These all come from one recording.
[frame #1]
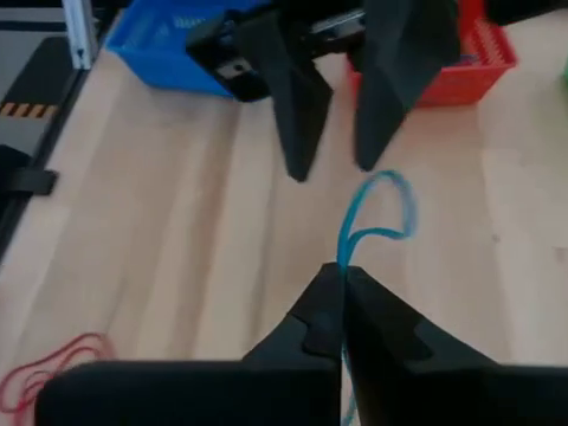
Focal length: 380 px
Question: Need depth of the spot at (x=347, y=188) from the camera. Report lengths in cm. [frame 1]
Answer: 34.3

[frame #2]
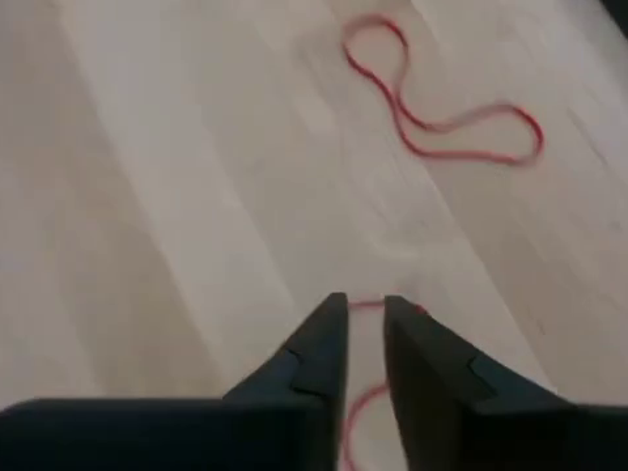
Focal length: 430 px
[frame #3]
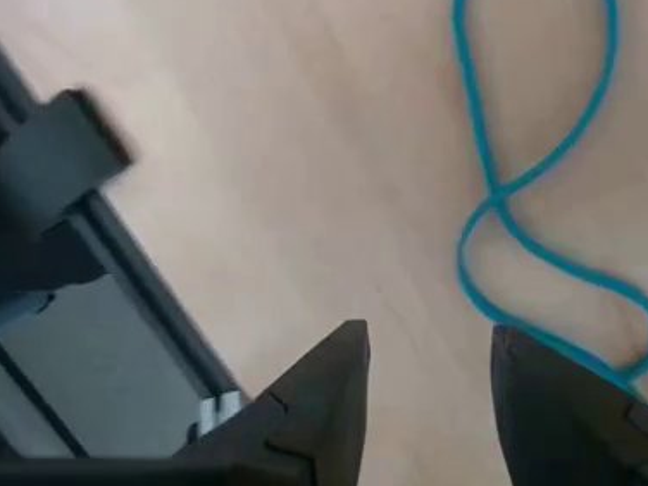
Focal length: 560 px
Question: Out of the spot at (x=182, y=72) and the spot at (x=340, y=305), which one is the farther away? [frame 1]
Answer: spot at (x=182, y=72)

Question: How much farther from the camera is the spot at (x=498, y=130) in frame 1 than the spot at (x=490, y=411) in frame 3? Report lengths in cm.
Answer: 20.7

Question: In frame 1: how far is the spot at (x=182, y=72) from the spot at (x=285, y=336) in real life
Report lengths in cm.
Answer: 37.3

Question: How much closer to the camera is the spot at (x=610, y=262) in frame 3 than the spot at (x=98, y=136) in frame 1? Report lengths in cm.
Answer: 28.3

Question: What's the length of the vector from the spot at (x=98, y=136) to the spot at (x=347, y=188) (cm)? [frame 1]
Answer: 25.8

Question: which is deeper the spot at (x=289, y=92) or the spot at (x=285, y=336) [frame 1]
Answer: spot at (x=289, y=92)

